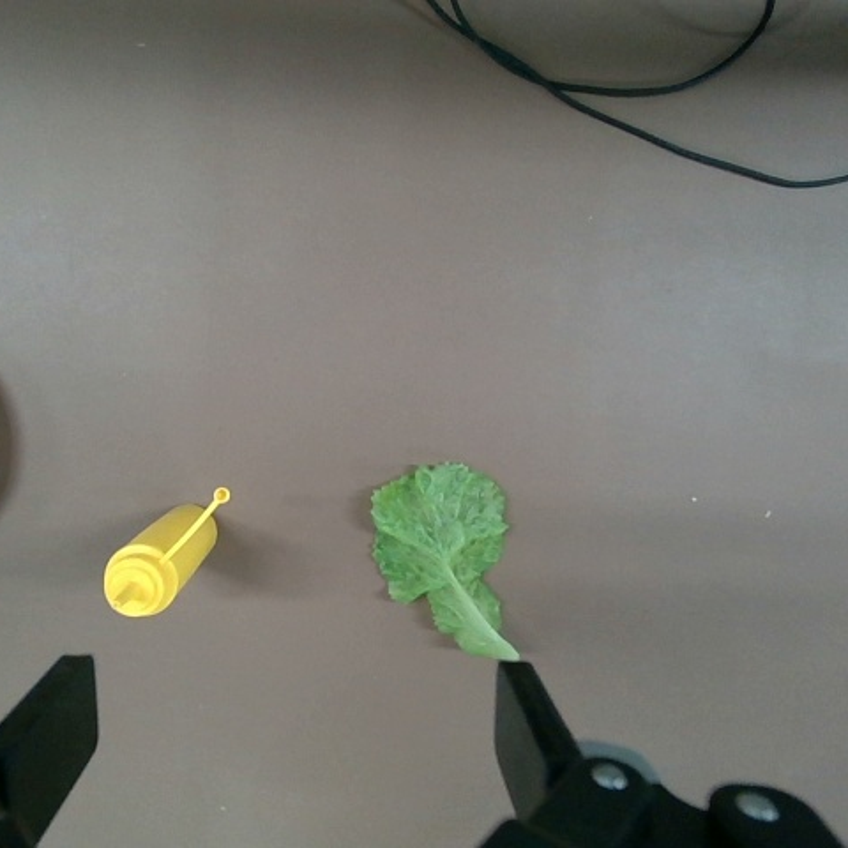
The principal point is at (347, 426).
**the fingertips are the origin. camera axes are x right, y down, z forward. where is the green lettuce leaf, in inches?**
(3.4, 0.5, 15.5)

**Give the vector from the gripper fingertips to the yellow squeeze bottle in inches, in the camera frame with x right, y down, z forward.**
(-4.4, 1.2, 10.3)

